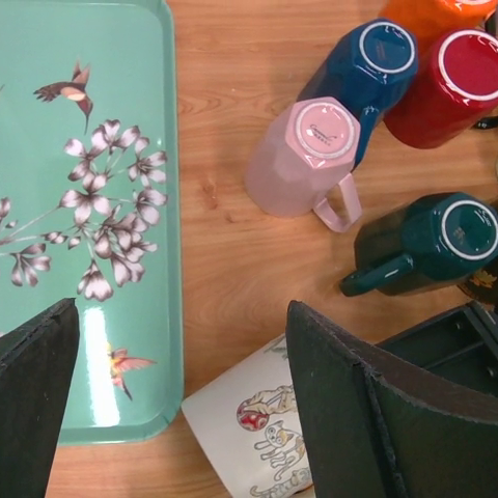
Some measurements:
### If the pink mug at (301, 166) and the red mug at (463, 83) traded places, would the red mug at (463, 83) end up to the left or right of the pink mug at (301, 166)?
left

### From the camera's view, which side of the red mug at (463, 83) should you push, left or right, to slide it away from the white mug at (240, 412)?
left

